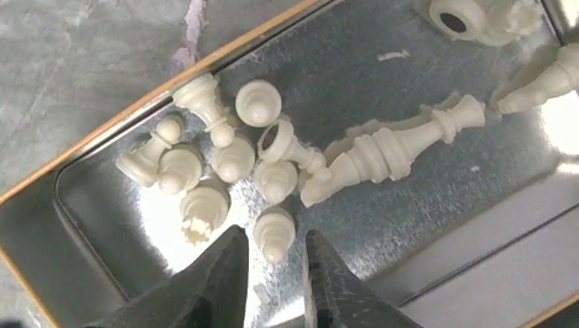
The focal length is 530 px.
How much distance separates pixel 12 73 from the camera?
0.193 meters

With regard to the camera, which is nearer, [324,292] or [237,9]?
[324,292]

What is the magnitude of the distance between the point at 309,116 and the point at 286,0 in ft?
0.137

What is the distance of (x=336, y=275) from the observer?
0.346ft

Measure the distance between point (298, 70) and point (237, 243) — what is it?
8.2 centimetres

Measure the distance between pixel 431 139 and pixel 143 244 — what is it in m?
0.113

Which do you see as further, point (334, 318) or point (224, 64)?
point (224, 64)

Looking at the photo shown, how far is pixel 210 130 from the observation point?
181mm

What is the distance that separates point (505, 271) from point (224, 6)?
0.142 metres

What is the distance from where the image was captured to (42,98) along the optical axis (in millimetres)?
195

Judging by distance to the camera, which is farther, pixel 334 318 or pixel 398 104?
pixel 398 104

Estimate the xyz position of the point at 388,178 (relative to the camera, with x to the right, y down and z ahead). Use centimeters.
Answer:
(3.8, 0.5, 20.1)

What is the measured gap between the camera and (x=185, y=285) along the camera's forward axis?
10.0 cm

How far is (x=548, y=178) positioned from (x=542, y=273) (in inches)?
1.59

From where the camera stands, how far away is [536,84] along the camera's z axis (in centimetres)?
18.4

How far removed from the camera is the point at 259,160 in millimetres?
192

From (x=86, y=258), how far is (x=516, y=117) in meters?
0.167

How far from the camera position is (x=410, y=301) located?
21.0 cm

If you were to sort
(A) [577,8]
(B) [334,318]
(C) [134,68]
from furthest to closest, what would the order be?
1. (C) [134,68]
2. (A) [577,8]
3. (B) [334,318]

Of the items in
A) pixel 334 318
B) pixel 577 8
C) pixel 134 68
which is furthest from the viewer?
pixel 134 68

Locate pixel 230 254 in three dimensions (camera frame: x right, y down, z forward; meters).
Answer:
(-0.013, 0.020, 0.119)

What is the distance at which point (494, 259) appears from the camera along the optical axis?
0.676 feet

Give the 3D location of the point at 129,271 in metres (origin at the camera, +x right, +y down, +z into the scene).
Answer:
(-0.061, 0.041, 0.204)
